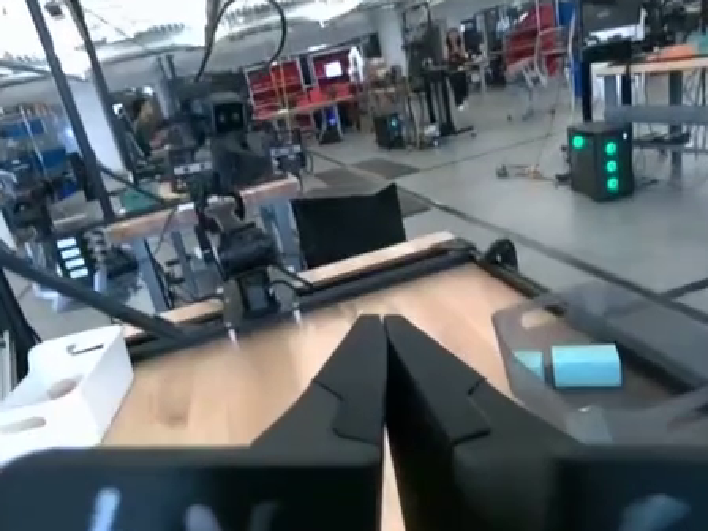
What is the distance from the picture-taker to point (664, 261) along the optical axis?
2.575 metres

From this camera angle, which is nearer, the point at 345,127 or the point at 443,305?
the point at 443,305

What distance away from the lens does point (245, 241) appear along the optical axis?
0.798 metres

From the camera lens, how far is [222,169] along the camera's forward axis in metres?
0.639

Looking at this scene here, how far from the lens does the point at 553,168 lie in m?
4.581

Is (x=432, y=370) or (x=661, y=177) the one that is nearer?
(x=432, y=370)

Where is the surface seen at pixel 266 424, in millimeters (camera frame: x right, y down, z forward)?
(-100, 181, 578)

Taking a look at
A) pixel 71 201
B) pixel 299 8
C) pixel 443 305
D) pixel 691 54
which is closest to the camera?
pixel 443 305

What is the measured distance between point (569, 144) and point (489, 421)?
175.10 inches

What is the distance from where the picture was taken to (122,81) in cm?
417.1

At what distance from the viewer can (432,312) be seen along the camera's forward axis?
0.756 meters

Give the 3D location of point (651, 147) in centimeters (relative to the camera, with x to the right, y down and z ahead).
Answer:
(229.1, -90.6, 396.3)

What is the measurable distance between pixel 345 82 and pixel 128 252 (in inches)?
145.80

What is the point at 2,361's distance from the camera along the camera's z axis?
2.346 ft

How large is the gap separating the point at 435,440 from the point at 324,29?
228.16 inches

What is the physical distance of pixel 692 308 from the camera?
2120 mm

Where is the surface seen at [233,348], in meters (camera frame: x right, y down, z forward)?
(-0.185, 0.127, 0.773)

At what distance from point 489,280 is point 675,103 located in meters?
3.912

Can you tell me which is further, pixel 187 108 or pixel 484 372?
pixel 187 108

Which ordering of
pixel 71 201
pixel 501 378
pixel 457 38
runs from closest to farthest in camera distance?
1. pixel 501 378
2. pixel 71 201
3. pixel 457 38

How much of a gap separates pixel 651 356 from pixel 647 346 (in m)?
0.010

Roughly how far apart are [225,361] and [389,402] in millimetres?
692

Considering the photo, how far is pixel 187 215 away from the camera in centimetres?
200.7
